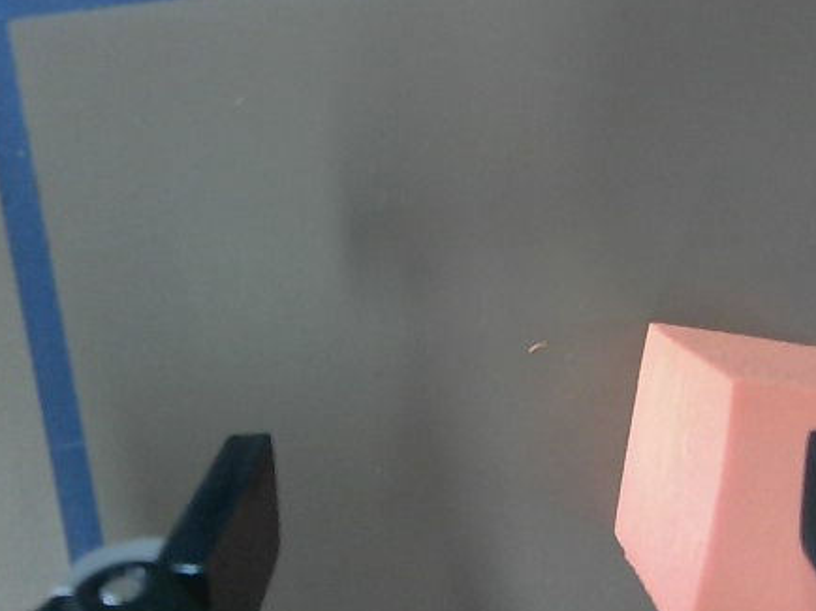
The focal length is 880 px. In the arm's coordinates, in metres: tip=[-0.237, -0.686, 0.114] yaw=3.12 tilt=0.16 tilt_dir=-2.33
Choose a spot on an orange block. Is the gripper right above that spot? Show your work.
Orange block: pixel (728, 407)
Spot straight below the gripper: (485, 348)
Gap right in the image ≈ 0.052 m
Gap up in the image ≈ -0.004 m
Image right, in the arm's axes = (cos(yaw), sin(yaw)) = (cos(3.12), sin(3.12)) = (-1.000, 0.022)
Image up, in the arm's axes = (-sin(yaw), cos(yaw)) = (-0.022, -1.000)
Move = gap right · image right + gap up · image up = 0.052 · (-1.000, 0.022) + (-0.004) · (-0.022, -1.000) = (-0.052, 0.005) m
Target = tip + move = (-0.237, -0.686) + (-0.052, 0.005) = (-0.289, -0.681) m
Length of the move = √((-0.052)² + 0.005²) = 0.052 m
Lined up (within 0.02 m)? 0.052 ≥ 0.02, so no
